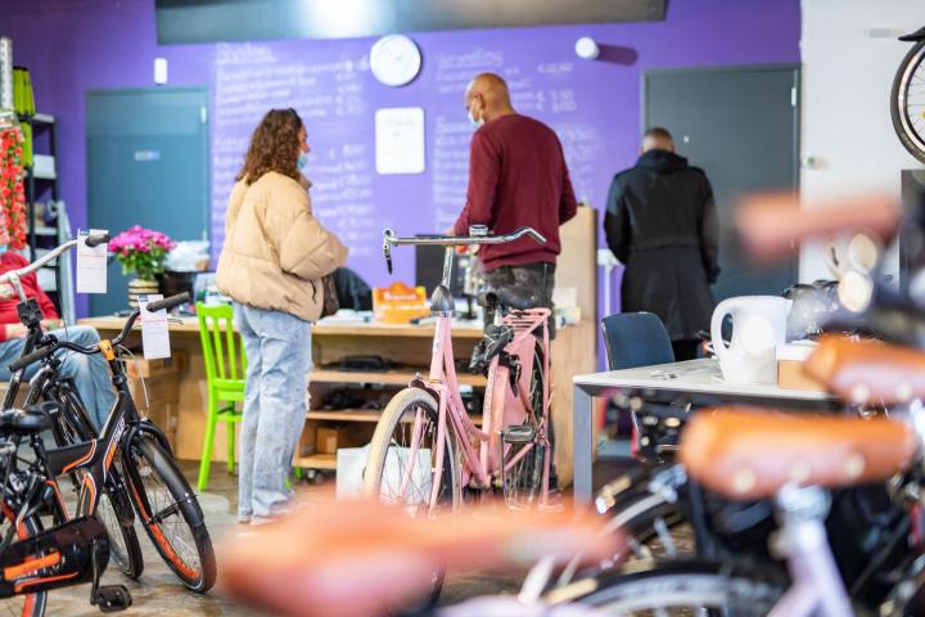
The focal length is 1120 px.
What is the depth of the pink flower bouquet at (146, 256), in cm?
545.3
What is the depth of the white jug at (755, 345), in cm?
279.7
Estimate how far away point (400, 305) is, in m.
5.168
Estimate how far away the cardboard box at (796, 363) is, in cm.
266.0
